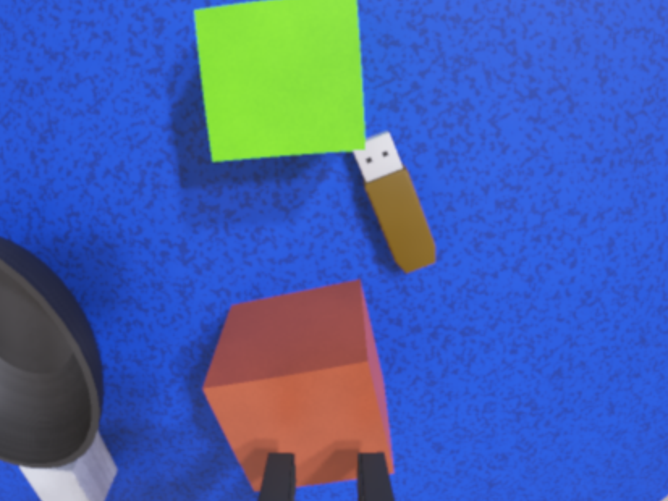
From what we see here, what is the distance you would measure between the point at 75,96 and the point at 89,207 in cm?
4.0

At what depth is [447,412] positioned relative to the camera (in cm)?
19.9

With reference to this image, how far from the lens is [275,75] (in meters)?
0.109

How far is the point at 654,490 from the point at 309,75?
297 millimetres

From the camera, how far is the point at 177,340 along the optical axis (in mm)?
183

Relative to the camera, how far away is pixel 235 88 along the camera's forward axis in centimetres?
11.0

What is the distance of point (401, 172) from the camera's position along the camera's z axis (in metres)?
0.148

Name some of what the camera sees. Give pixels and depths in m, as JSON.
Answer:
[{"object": "plug", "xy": [395, 204], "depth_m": 0.152}, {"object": "block", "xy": [301, 383], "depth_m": 0.132}, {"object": "cube", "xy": [282, 76], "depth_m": 0.109}]

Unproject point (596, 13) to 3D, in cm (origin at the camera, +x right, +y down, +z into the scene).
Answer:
(8.5, -7.7, 13.3)

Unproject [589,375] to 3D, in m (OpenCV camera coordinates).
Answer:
(0.112, 0.054, 0.192)

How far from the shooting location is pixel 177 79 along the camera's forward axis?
14.4 cm

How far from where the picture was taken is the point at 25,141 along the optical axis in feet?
0.493

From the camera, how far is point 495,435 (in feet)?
0.673
